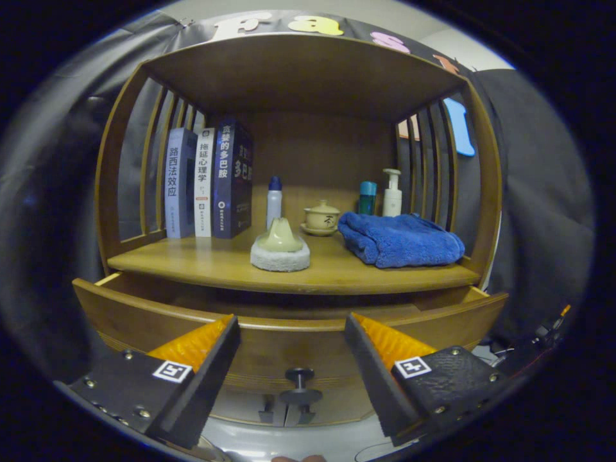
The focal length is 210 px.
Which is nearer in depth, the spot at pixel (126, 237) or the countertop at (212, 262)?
The countertop at (212, 262)
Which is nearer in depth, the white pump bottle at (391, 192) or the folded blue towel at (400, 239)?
The folded blue towel
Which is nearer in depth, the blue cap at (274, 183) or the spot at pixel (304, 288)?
The spot at pixel (304, 288)
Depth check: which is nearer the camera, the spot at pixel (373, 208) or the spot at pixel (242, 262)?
The spot at pixel (242, 262)
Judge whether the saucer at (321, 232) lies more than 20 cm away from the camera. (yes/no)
Yes
